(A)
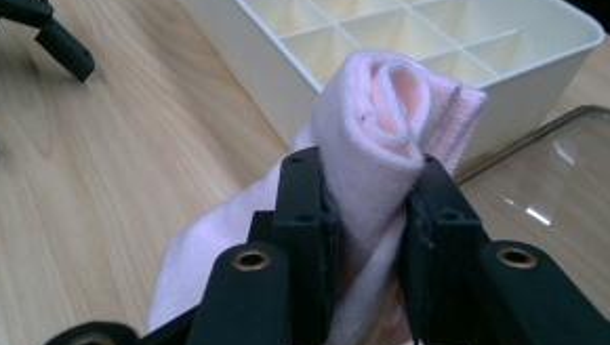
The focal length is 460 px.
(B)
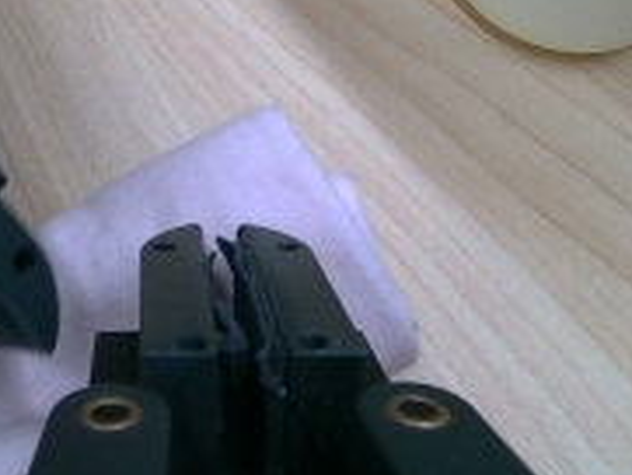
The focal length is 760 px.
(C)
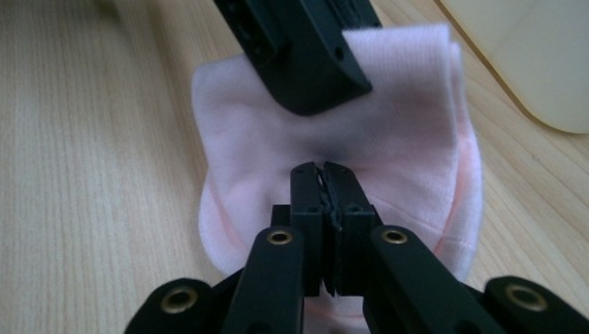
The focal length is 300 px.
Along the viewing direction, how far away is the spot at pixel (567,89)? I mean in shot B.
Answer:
Roughly 0.182 m from the viewpoint.
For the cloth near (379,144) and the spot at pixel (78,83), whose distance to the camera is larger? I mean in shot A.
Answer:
The spot at pixel (78,83) is further.
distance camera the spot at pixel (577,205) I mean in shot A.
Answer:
Around 0.277 m.
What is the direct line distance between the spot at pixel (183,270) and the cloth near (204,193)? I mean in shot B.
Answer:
Approximately 0.025 m.
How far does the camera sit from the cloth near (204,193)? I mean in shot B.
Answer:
0.102 m, roughly.
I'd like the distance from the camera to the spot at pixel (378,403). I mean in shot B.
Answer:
The camera is 0.063 m from the spot at pixel (378,403).
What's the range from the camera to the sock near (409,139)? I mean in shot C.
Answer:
That's 0.085 m.
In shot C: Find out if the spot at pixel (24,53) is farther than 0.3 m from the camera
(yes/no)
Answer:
no
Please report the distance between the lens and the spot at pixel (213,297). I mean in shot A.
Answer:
About 0.062 m.
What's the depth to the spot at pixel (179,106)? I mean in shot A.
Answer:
Somewhere near 0.311 m.
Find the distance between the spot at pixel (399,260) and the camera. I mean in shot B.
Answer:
Around 0.149 m.
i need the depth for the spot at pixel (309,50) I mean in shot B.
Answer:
I'd say 0.173 m.
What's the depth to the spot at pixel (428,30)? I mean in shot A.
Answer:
0.311 m from the camera.
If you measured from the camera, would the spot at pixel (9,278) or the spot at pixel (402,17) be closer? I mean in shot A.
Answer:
It looks like the spot at pixel (9,278) is nearer.
